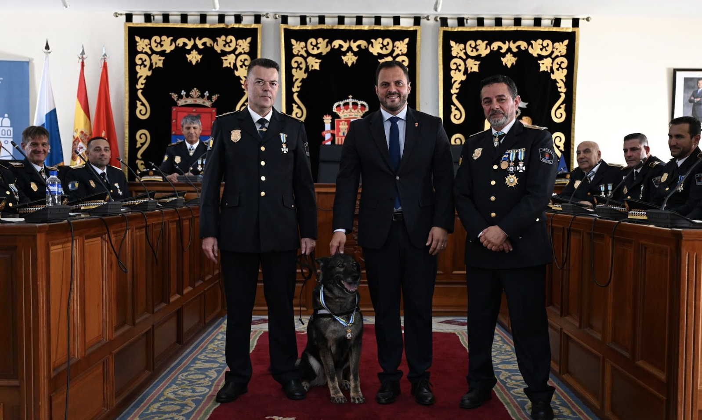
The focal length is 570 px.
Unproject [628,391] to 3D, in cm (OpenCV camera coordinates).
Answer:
(111, 72, 226)

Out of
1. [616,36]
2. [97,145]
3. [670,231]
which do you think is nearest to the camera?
[670,231]

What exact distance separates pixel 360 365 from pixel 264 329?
1.14 metres

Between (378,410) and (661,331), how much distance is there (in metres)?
1.20

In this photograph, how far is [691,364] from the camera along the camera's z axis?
1873mm

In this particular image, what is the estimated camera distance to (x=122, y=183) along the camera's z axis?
524cm

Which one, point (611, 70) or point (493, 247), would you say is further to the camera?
point (611, 70)

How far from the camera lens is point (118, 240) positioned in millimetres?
2523

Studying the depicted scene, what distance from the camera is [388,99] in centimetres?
254

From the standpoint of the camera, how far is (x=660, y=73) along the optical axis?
7047 mm

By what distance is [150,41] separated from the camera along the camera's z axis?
6.79 metres

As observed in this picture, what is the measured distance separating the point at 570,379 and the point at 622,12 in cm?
561

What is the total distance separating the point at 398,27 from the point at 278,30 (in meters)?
1.48

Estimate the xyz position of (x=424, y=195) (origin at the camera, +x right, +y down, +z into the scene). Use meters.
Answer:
(0.33, -0.06, 2.53)

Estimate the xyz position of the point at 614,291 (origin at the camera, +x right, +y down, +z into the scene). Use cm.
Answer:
(111, 34, 239)

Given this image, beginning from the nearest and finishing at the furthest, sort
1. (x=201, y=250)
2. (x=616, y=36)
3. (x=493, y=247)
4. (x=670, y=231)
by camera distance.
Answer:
(x=670, y=231)
(x=493, y=247)
(x=201, y=250)
(x=616, y=36)

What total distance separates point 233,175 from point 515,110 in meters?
1.32

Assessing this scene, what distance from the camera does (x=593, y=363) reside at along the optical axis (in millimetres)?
2633

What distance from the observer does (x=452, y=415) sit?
247 cm

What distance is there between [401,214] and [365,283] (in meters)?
2.43

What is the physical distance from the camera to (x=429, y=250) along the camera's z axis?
8.25ft

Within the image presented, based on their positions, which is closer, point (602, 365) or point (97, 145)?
point (602, 365)

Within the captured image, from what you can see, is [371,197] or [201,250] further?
[201,250]
